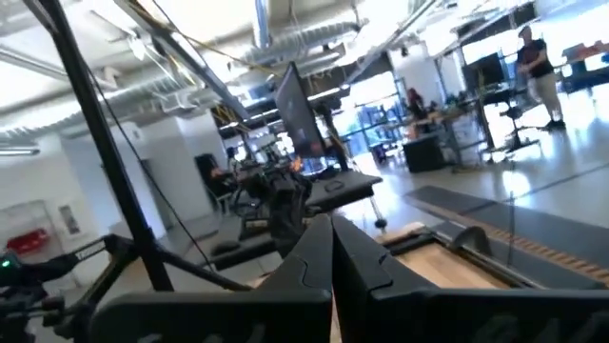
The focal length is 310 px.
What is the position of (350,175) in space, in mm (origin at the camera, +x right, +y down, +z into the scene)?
(216, 12, 1376)

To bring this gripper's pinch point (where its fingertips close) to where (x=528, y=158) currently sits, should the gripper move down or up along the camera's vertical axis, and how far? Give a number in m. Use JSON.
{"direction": "up", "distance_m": 0.197}

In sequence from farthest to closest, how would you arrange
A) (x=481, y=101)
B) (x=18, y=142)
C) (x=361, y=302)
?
1. (x=18, y=142)
2. (x=481, y=101)
3. (x=361, y=302)

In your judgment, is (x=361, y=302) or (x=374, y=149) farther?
(x=374, y=149)

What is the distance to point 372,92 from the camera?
5.522 metres

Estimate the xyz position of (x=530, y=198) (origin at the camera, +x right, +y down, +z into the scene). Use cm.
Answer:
(205.4, 22.9, 275.3)

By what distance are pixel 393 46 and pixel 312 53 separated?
56.67 inches

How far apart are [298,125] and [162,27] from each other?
7.984 feet

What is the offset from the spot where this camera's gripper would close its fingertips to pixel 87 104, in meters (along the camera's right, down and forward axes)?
(-0.483, -0.169, 0.564)

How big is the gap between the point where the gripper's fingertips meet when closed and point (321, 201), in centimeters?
107.1

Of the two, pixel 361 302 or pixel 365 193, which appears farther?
pixel 365 193

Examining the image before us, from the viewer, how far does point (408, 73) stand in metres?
5.390

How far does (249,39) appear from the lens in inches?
183.13

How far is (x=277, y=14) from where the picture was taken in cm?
435.3

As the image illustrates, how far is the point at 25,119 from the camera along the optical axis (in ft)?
14.283

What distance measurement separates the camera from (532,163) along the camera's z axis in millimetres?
3557

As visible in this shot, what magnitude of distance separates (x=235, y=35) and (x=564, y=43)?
4.708 m

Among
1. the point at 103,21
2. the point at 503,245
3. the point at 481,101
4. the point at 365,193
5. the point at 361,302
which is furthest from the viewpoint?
the point at 481,101

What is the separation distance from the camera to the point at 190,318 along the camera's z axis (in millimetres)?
35

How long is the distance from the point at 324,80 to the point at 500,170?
322.3cm

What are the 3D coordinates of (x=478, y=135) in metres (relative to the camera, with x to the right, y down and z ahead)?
(2.456, -0.520, 4.285)

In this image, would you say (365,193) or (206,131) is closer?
(365,193)

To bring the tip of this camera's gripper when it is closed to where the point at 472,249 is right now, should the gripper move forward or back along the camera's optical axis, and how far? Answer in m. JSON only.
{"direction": "forward", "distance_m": 0.601}

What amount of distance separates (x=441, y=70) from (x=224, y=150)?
4036 millimetres

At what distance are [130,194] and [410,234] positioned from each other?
0.756 m

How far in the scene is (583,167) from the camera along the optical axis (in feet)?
9.820

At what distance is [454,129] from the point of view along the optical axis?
4.398 m
